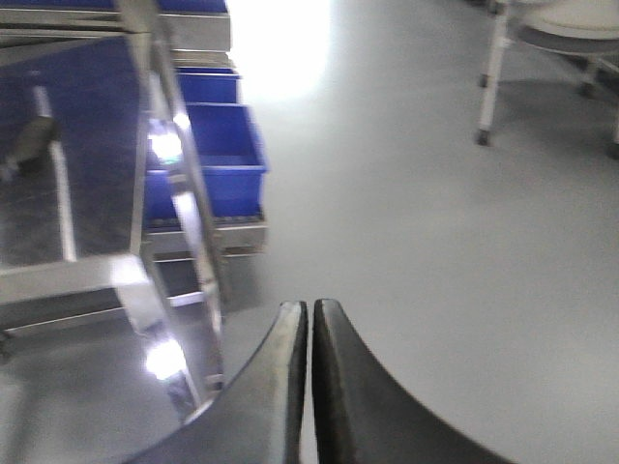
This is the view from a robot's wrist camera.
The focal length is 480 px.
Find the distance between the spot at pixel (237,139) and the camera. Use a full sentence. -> The estimated depth of the spot at pixel (237,139) from the camera is 1.55 m.
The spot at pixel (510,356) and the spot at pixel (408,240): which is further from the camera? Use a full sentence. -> From the camera's viewpoint, the farther of the spot at pixel (510,356) and the spot at pixel (408,240) is the spot at pixel (408,240).
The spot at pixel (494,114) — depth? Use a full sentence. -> The camera's distance to the spot at pixel (494,114) comes out to 2.13 m.
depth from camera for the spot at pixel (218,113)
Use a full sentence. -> The camera is separated from the spot at pixel (218,113) by 1.49 m.
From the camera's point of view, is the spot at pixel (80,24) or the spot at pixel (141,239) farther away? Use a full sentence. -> Between the spot at pixel (141,239) and the spot at pixel (80,24), the more distant from the lens is the spot at pixel (80,24).
